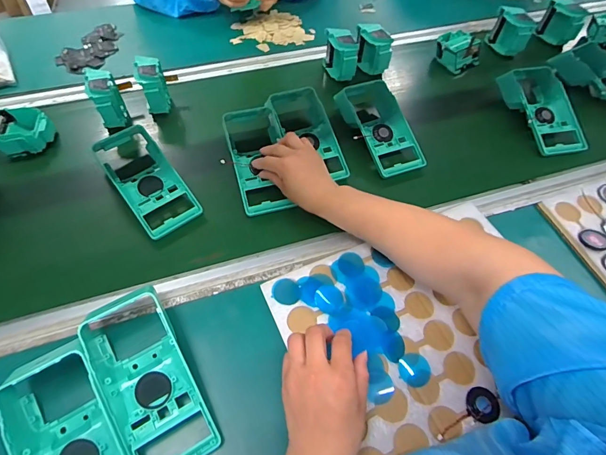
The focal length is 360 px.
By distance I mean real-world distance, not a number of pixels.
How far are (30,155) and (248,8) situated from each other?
0.530 m

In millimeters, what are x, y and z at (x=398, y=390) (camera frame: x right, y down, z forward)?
(102, 174, 391)

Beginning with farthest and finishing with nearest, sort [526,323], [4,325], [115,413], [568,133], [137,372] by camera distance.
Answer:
[568,133] > [4,325] > [137,372] > [115,413] > [526,323]

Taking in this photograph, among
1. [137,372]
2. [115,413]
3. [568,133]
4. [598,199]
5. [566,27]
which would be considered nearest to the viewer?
[115,413]

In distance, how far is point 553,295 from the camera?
305mm

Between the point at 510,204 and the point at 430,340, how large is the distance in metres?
0.269

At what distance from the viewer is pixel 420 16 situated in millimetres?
1075

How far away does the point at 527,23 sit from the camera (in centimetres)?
74.8

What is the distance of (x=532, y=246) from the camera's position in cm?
52.5

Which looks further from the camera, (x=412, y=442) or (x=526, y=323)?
(x=412, y=442)

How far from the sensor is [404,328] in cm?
43.1

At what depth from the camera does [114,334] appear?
413mm

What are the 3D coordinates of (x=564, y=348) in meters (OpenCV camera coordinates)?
(0.190, 0.088, 0.269)

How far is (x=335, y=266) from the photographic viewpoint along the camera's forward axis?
468 mm

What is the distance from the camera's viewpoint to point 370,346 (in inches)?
16.03

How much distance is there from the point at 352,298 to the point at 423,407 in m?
0.136

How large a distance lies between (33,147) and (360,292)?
555 mm

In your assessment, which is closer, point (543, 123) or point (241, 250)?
point (241, 250)

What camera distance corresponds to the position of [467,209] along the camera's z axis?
1.736 feet

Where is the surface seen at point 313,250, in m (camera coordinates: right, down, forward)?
(0.014, 0.031, 0.493)

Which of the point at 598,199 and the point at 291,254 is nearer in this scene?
the point at 291,254

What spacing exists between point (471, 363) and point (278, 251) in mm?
267

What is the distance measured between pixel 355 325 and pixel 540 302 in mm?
187
